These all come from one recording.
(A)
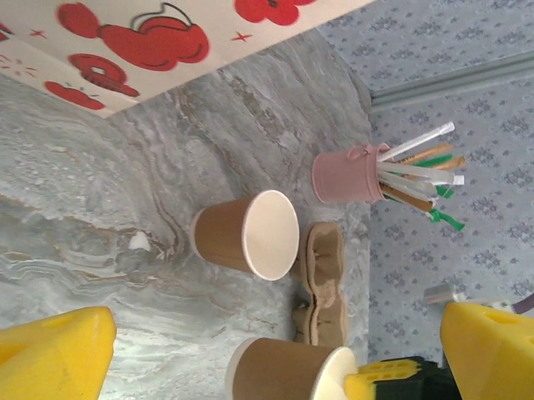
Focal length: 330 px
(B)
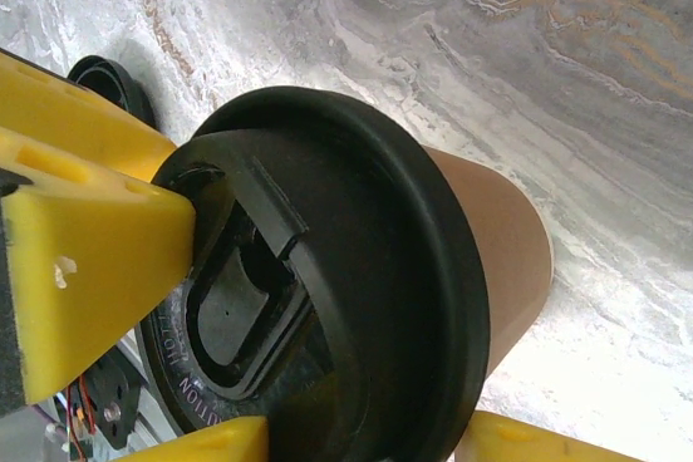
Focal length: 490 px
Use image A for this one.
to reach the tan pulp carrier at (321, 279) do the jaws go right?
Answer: yes
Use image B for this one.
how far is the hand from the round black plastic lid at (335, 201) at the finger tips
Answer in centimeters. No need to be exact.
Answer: around 5 centimetres
